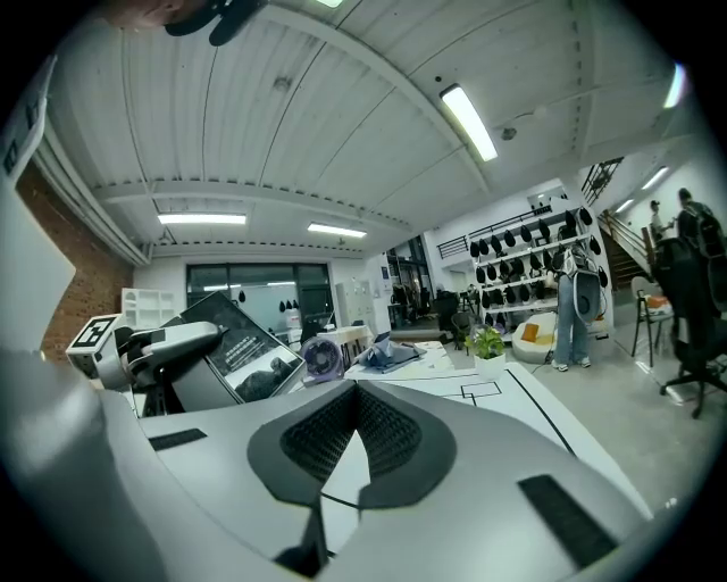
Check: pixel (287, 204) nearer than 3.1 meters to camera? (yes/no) yes
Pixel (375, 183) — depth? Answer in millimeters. Maybe 2422 millimeters.
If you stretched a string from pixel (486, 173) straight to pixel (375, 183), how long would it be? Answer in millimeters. Around 1896 millimeters, point to point.
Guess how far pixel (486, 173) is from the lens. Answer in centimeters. Pixel (486, 173) sits about 210.9 centimeters away.
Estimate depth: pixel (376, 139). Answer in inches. 63.1 inches or so.
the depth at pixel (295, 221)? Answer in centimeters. It's roughly 311.2 centimeters from the lens.
